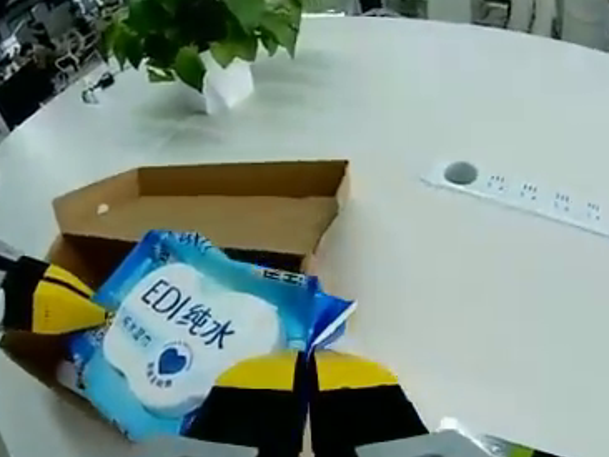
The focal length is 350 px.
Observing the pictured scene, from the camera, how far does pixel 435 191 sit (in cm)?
37.2

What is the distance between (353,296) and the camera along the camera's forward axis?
1.024 ft

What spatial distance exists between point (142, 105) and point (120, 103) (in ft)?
0.44

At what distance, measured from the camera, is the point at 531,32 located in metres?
1.85

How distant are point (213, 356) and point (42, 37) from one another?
6.62 m

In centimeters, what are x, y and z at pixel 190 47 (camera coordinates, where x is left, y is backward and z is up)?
(16.7, -44.3, 26.1)

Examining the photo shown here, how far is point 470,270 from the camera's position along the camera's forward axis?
0.30 m

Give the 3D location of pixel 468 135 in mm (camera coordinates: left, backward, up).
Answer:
(-221, -423, 122)

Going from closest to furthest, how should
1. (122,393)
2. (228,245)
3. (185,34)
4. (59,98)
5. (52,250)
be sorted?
(122,393)
(228,245)
(52,250)
(185,34)
(59,98)

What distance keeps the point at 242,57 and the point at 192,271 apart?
0.45m

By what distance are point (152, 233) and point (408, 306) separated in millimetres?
215

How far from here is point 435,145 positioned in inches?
16.67

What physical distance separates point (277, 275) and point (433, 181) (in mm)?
286

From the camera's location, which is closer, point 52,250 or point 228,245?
point 228,245

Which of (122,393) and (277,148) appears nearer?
(122,393)

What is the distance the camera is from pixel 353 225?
1.205 feet

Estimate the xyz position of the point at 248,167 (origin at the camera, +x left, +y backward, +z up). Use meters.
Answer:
(0.065, -0.398, 0.071)

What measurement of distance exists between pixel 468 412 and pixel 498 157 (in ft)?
1.00

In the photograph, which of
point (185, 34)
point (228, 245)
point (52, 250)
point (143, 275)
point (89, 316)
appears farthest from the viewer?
point (185, 34)

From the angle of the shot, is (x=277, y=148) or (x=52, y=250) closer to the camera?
(x=52, y=250)

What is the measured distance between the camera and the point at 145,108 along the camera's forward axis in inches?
29.18

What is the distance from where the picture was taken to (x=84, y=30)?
4258mm

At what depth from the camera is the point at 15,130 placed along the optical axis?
3.602 feet
